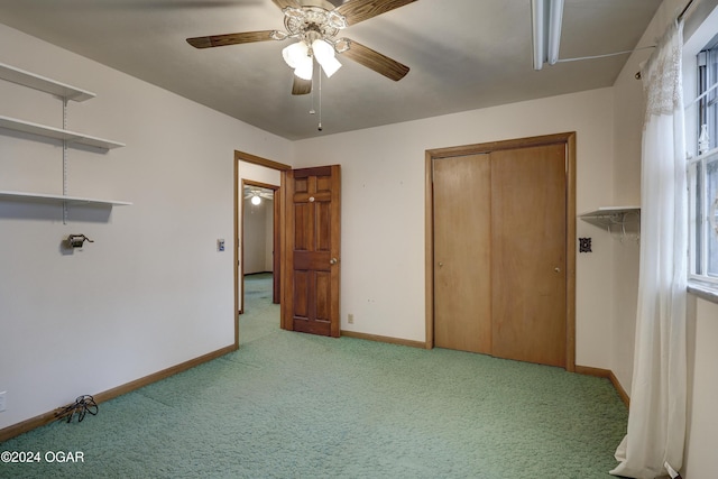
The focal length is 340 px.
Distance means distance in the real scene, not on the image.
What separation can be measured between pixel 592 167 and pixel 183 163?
146 inches

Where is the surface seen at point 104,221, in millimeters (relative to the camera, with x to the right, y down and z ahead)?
(-1932, -137, 2561)

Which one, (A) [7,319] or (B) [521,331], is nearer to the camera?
(A) [7,319]

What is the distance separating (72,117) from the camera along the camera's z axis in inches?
93.9

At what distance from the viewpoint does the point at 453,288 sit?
3623 mm

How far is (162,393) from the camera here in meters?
2.67

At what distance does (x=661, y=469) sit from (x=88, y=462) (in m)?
3.00

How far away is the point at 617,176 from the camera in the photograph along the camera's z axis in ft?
9.05

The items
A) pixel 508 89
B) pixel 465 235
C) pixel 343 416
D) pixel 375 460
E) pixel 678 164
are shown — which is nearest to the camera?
pixel 678 164

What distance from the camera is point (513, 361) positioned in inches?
130

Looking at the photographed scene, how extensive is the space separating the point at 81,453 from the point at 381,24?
10.1 ft

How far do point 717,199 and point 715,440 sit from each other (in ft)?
3.26

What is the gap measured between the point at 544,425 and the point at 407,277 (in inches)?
74.8

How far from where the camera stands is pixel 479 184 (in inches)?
137

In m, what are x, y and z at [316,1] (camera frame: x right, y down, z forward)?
(-0.20, -1.16, 1.64)

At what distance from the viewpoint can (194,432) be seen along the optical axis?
2135mm

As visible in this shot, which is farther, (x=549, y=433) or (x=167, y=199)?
(x=167, y=199)

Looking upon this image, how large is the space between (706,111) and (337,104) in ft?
8.54

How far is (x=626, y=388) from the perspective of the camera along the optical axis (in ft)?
8.23

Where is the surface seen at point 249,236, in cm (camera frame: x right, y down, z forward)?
(-344, -11, 1060)

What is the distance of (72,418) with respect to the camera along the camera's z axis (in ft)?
7.49

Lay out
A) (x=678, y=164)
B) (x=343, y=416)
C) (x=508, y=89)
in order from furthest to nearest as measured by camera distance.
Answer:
1. (x=508, y=89)
2. (x=343, y=416)
3. (x=678, y=164)

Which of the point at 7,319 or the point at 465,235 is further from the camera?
the point at 465,235
